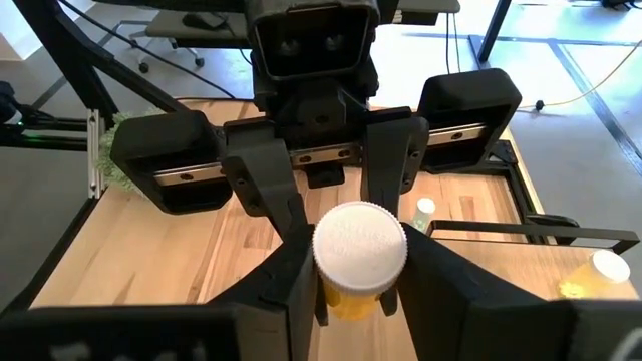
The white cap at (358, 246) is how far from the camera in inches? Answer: 3.4 inches.
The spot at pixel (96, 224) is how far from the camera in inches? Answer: 20.8 inches.
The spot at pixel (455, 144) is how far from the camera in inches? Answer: 7.0 inches.
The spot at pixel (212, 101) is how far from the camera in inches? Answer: 28.9 inches.
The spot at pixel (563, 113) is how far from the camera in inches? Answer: 81.0 inches.
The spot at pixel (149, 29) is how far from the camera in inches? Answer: 32.5 inches.
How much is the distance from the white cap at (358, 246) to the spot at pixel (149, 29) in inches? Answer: 37.8 inches.
